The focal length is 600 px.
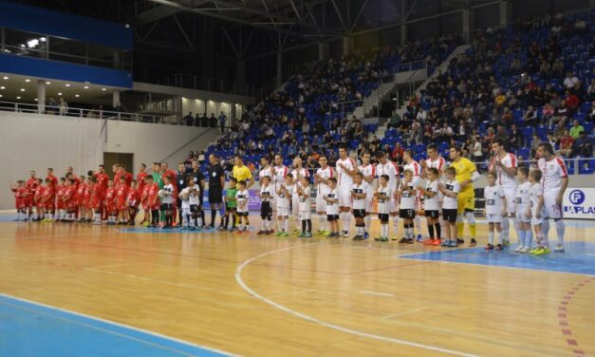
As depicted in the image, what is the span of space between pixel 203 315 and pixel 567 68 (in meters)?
24.2

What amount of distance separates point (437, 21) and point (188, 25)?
63.8 ft

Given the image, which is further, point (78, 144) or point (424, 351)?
point (78, 144)

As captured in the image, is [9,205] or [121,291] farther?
[9,205]

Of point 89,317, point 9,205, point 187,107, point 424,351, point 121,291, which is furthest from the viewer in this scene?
point 187,107

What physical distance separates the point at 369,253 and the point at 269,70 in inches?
1489

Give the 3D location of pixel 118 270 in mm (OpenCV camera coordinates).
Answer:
(-2854, 1457, 9484)

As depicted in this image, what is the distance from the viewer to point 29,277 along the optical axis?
8.73 meters

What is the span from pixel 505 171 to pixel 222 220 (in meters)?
8.67

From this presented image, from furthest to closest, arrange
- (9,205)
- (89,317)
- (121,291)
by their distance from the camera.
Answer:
(9,205)
(121,291)
(89,317)

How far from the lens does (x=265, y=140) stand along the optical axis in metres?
36.5

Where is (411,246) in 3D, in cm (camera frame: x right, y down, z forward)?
(250, 149, 1309)

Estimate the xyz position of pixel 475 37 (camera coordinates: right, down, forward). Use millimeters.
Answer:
(9634, -7610, 32188)

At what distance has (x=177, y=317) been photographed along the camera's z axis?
6020 mm

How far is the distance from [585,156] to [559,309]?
53.1 feet

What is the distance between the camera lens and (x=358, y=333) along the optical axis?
5.36 metres

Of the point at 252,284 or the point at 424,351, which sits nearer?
the point at 424,351

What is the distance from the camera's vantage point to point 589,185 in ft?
66.8

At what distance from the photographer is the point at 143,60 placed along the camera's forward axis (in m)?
47.4

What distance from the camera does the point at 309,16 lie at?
4238 centimetres

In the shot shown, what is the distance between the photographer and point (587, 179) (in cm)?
2036

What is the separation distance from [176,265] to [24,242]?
627cm

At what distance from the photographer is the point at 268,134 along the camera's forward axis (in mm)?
36562
